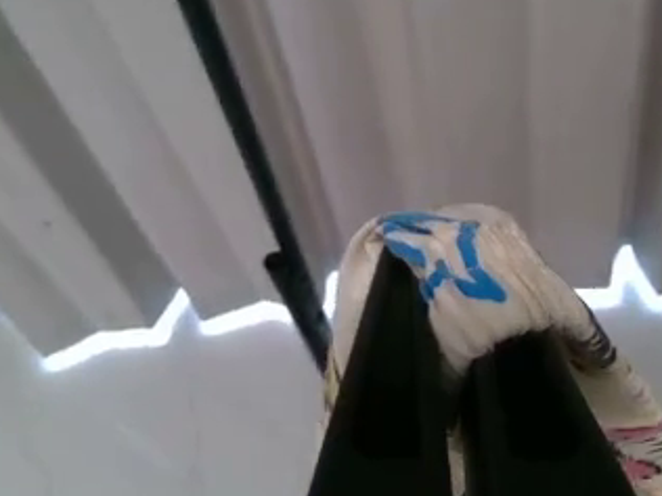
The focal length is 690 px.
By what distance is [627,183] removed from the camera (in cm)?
108.6

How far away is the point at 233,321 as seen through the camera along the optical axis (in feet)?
4.95

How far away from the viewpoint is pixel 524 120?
39.65 inches

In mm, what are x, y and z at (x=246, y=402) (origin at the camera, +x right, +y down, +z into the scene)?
(-174, 323, 1429)

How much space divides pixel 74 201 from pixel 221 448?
0.56 meters

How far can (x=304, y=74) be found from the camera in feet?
3.32

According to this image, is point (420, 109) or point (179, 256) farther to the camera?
point (179, 256)

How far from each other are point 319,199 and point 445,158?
0.816 ft

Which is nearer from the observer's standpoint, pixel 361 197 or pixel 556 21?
pixel 556 21

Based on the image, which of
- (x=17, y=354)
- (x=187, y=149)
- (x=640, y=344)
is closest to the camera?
(x=187, y=149)

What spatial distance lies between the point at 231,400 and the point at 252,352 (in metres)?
0.11

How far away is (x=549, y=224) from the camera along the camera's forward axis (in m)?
1.17

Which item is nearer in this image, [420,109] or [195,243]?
[420,109]

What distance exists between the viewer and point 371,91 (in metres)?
1.02

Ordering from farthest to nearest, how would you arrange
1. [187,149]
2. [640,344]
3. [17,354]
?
1. [17,354]
2. [640,344]
3. [187,149]

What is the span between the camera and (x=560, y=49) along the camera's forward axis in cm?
91.5

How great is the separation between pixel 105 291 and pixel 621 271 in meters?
1.02

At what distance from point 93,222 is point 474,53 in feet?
2.46

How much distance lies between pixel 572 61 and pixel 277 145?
1.560 feet

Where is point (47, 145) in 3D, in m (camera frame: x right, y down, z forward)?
(-0.455, -0.165, 1.137)

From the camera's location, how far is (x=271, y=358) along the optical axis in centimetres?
147.6

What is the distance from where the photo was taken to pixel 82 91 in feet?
3.42

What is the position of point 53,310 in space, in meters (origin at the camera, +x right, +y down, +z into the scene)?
(-0.572, 0.131, 1.452)
